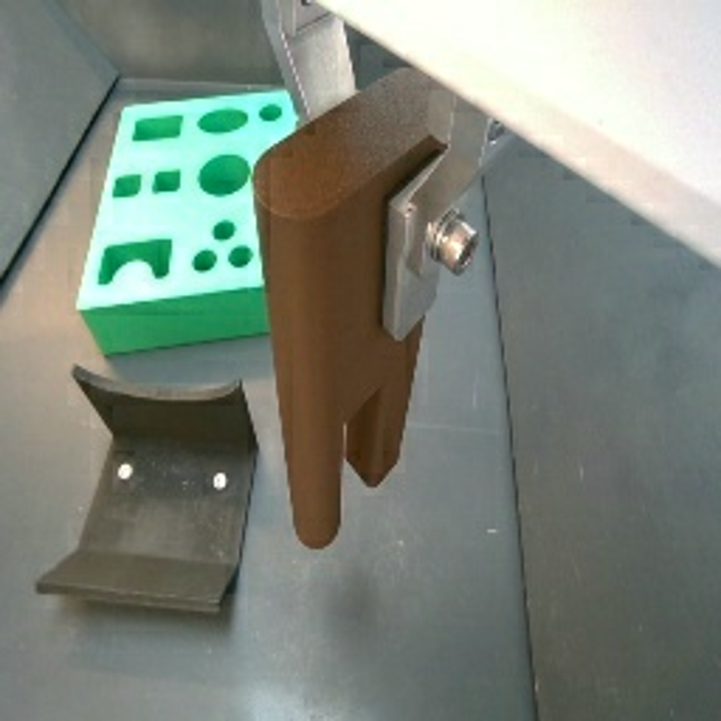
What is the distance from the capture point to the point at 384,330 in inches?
5.94

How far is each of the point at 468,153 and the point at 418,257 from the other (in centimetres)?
2.8

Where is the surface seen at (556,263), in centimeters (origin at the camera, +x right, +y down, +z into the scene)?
(18.0, -6.4, 38.6)

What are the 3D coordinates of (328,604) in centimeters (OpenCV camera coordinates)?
(-1.7, 13.0, 31.1)

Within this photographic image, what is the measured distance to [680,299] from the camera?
29.2 cm

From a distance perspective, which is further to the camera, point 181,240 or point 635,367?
point 181,240

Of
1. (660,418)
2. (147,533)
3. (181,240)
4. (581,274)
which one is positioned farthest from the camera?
(181,240)

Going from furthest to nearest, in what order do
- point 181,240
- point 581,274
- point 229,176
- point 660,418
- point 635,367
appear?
point 229,176, point 181,240, point 581,274, point 635,367, point 660,418

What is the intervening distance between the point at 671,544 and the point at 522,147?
33.8 cm

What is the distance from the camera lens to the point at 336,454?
16.7 centimetres

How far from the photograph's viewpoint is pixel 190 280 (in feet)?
1.238

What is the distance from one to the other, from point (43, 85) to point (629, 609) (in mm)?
699

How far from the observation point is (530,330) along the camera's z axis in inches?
15.04

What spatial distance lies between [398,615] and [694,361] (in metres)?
0.228

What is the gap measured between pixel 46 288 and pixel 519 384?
46.1 cm

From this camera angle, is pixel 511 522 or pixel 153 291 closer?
pixel 511 522

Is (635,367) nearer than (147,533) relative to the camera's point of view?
Yes

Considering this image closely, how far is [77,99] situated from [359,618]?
577mm

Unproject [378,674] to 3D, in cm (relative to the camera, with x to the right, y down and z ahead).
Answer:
(1.8, 15.7, 29.1)

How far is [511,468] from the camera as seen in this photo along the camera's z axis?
357 mm

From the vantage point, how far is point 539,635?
0.952ft

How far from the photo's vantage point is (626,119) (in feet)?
0.199

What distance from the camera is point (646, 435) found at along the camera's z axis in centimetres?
28.0
